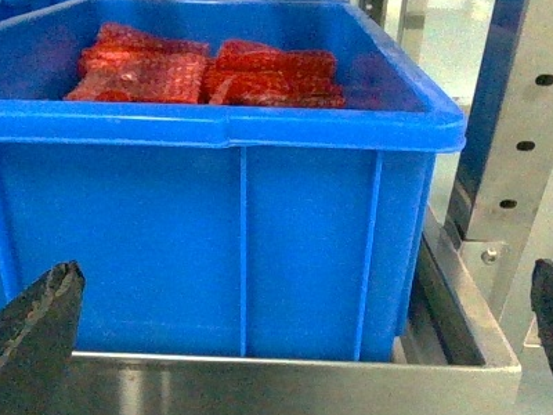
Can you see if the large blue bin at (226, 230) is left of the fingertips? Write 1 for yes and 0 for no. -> 1
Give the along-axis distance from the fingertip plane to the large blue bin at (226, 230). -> Estimated 159 millimetres.
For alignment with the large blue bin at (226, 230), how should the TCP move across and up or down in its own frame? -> You'd move 25 millimetres to the left and 109 millimetres down.
